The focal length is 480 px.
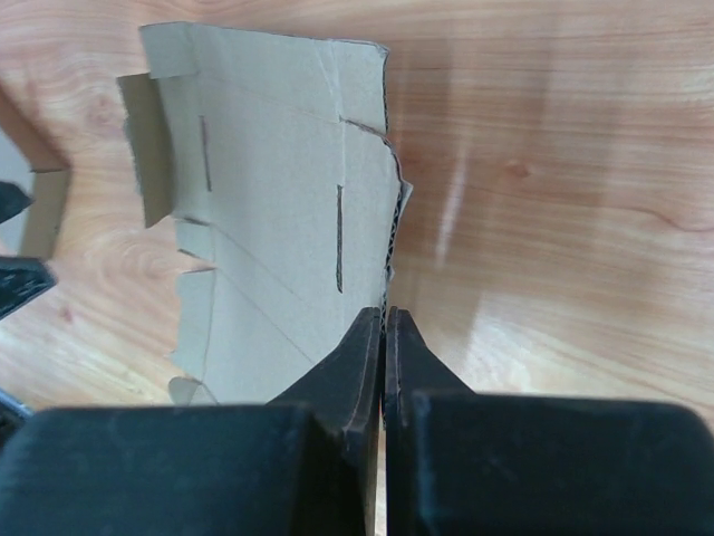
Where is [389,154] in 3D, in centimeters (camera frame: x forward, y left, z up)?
(17.0, -1.2, 4.0)

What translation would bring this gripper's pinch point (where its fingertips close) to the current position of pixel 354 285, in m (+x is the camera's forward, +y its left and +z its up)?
(0.056, 0.003, 0.010)

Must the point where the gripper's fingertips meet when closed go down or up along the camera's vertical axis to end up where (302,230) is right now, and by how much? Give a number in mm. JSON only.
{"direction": "up", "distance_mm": 35}

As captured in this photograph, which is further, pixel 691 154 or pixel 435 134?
pixel 435 134

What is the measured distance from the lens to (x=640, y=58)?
0.15 metres

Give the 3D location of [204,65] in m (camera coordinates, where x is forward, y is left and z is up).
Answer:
(0.252, 0.079, 0.106)

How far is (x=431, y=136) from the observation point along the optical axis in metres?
0.20

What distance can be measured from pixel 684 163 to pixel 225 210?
0.21m

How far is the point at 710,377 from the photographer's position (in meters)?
0.15

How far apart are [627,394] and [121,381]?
34.0 centimetres

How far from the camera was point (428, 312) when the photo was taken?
21.0 centimetres

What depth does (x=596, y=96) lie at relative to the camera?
6.27 inches

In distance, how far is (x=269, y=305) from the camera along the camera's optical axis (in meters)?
0.26

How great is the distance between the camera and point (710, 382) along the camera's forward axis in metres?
0.15

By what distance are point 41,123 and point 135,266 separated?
0.14 m

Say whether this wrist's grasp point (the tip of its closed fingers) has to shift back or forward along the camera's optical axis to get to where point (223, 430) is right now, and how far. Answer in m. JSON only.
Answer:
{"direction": "back", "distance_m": 0.116}

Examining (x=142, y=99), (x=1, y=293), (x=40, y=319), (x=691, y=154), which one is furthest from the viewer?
(x=40, y=319)

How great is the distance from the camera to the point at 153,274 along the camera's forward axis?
32.0cm

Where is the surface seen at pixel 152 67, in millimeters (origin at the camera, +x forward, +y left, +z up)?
(261, 110, 108)

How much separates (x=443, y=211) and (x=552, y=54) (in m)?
0.07

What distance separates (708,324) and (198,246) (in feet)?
0.83

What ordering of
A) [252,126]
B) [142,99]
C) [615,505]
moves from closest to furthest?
[615,505] → [252,126] → [142,99]

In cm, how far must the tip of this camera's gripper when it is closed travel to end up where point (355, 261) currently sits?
5.5

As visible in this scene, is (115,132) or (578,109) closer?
(578,109)

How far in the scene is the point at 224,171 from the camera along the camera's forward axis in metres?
0.26

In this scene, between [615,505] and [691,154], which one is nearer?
[615,505]

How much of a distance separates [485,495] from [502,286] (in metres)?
0.17
